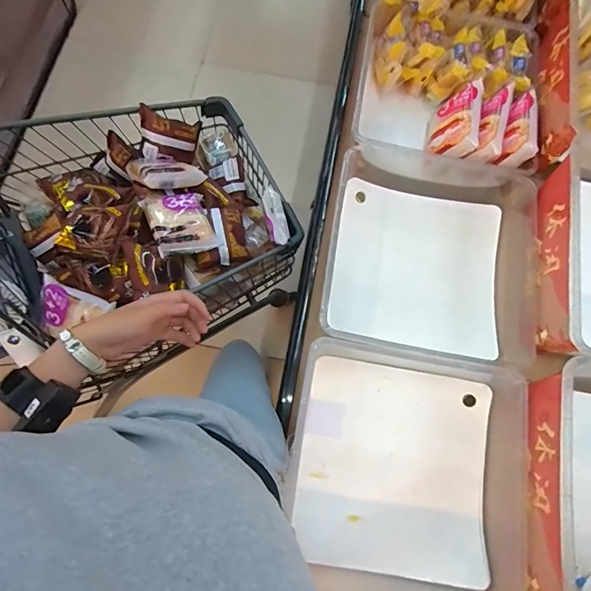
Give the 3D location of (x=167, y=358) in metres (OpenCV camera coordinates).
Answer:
(-0.314, 0.154, 0.928)

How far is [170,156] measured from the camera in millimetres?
734

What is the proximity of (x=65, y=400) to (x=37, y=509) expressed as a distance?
197 mm

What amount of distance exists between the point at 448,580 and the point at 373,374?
0.897 ft

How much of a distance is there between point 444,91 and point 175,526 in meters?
0.758

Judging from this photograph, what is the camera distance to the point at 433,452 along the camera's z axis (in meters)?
0.545

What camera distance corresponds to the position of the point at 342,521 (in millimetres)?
515

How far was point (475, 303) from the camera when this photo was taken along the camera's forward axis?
2.009ft

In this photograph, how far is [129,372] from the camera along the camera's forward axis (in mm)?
832

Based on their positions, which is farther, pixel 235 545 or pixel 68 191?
pixel 68 191

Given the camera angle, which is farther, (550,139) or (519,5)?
(519,5)

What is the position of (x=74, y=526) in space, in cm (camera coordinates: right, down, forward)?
(-11.1, 11.6, 19.0)

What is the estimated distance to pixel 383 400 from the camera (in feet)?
1.868

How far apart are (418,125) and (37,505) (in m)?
0.776

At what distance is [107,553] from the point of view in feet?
0.594

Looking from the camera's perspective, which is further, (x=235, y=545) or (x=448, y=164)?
(x=448, y=164)

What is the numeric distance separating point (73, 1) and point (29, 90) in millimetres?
679

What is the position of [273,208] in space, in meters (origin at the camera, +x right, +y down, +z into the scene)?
(-0.040, -0.156, 0.680)

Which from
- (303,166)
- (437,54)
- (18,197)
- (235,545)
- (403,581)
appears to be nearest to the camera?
(235,545)

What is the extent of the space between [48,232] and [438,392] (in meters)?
0.702

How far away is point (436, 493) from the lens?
526mm

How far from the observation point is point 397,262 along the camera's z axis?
64.7cm

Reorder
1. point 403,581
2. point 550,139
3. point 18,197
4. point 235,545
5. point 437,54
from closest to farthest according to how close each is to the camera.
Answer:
point 235,545
point 403,581
point 550,139
point 437,54
point 18,197
